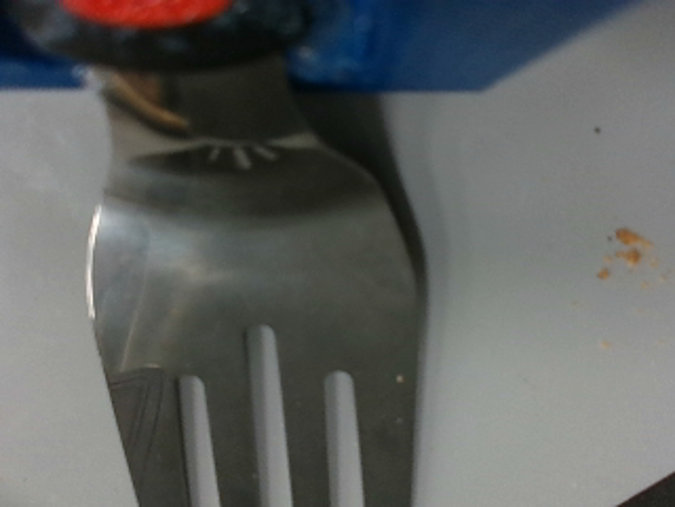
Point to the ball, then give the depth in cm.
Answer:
No ball in view, so I can't say.
